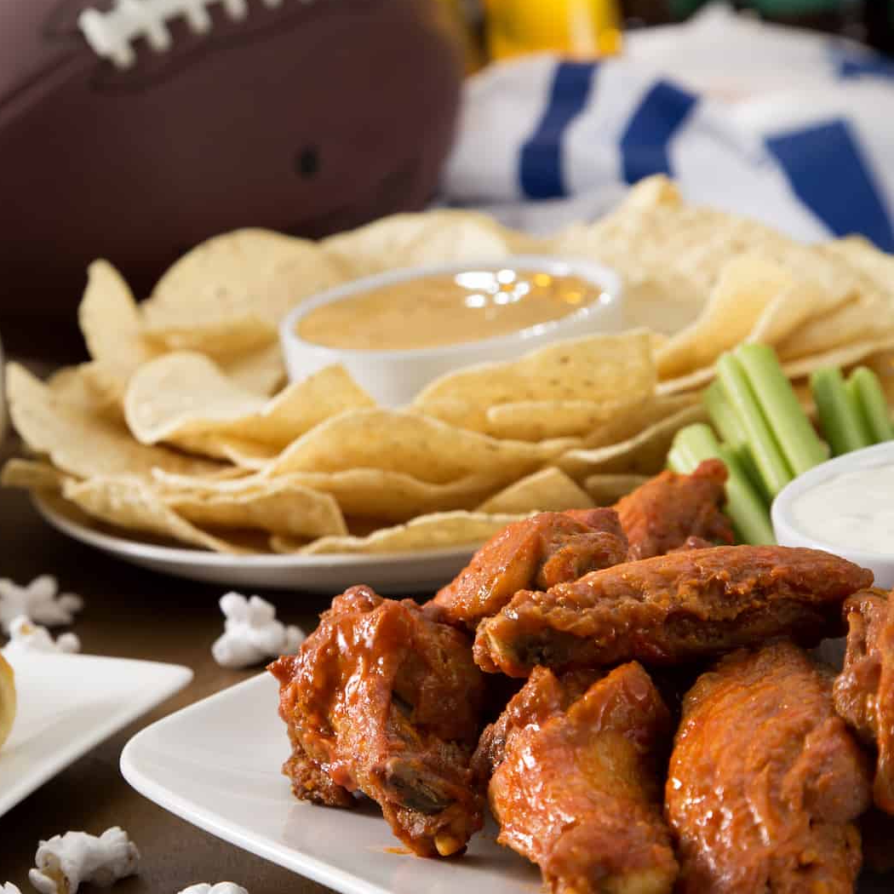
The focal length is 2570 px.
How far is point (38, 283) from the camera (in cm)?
91.8
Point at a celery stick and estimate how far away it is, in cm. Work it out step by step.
Location: (753, 426)
Opposite edges: (723, 354), (781, 490)
Span in the image = √((781 - 723)² + (490 - 354)²) = 148 px
Actual span ≈ 3.9 cm
Distance = focal length × actual span / span in the image = 2570 × 3.9 / 148 = 67.7 cm
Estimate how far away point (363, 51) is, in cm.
92.2
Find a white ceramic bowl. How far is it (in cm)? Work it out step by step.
Location: (434, 363)
Opposite edges: (288, 363), (621, 295)
Span in the image = √((621 - 288)² + (363 - 295)²) = 340 px
Actual span ≈ 9.9 cm
Distance = focal length × actual span / span in the image = 2570 × 9.9 / 340 = 74.8 cm
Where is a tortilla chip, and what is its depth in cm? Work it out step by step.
Location: (364, 490)
Opposite edges: (156, 478), (502, 484)
Span in the image = √((502 - 156)² + (484 - 478)²) = 346 px
Actual span ≈ 9.4 cm
Distance = focal length × actual span / span in the image = 2570 × 9.4 / 346 = 69.8 cm
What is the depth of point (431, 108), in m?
0.961
